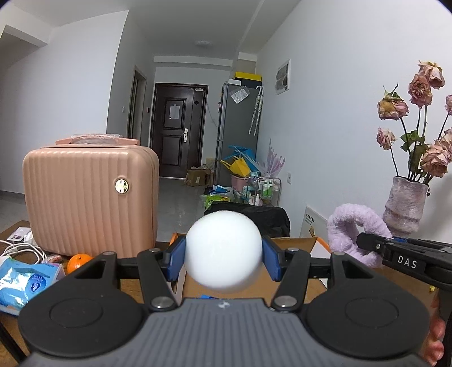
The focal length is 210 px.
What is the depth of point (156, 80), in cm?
404.5
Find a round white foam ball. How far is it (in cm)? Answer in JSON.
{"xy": [223, 249], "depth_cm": 12.1}
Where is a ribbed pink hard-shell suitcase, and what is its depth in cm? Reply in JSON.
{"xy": [91, 199], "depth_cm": 32.4}
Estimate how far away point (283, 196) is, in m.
1.949
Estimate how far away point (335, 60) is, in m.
1.077
